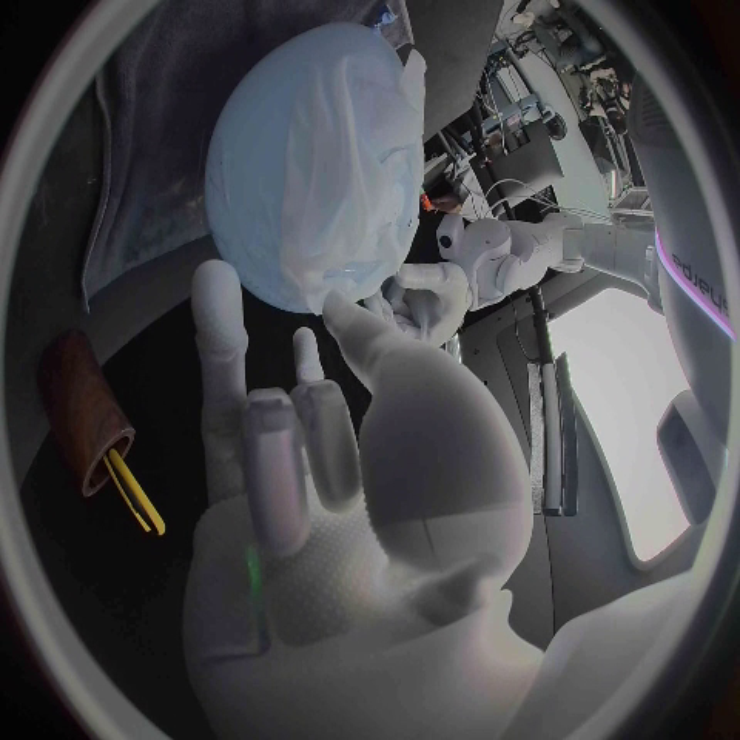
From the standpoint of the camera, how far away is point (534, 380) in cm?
51.3

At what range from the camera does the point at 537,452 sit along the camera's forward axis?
1.425 feet

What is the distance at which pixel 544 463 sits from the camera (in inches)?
16.25

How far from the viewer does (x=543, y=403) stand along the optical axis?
0.474 metres

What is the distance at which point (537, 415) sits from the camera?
1.548ft

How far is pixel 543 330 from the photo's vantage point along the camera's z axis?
524 mm

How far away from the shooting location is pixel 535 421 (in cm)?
46.8
